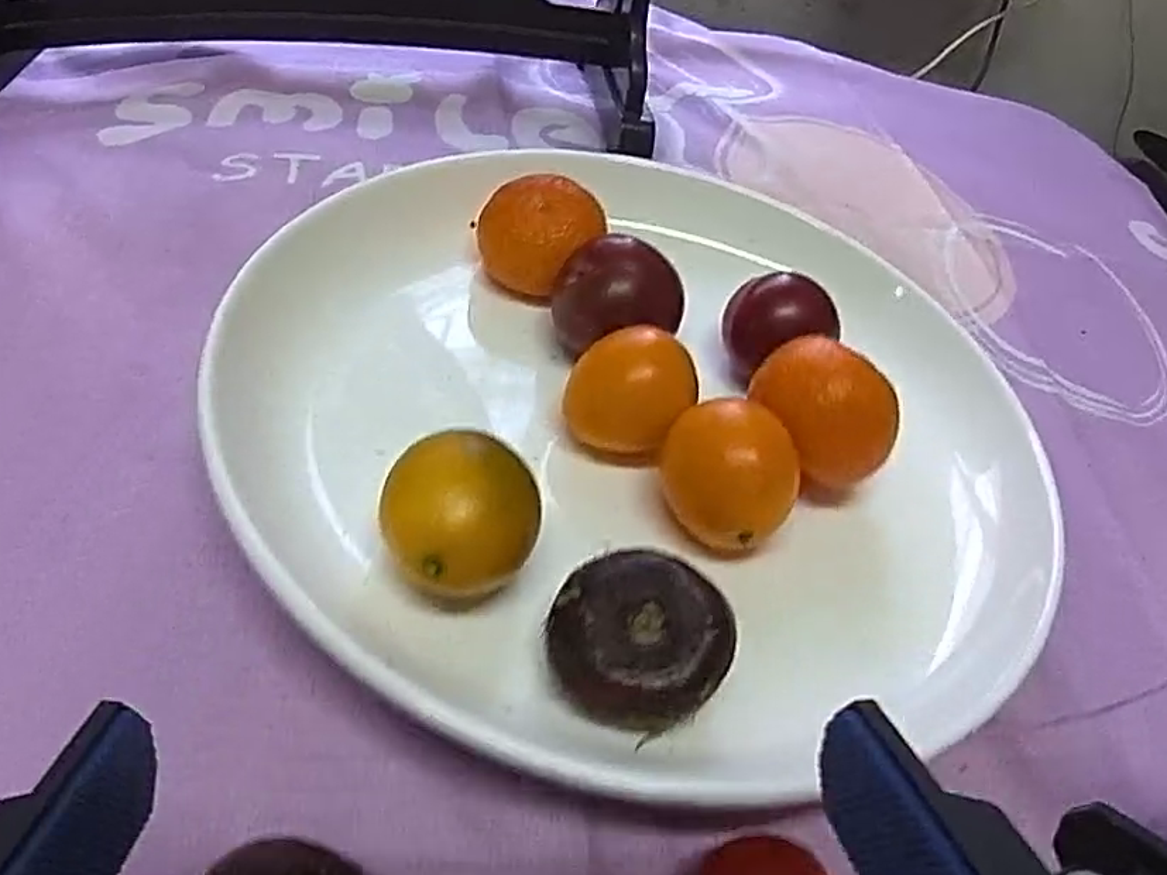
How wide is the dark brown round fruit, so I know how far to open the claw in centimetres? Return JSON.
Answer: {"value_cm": 4.2}
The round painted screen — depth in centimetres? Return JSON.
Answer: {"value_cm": 38.9}
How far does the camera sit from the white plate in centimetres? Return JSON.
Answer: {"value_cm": 26.7}
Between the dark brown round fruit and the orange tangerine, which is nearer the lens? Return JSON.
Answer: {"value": "dark brown round fruit"}
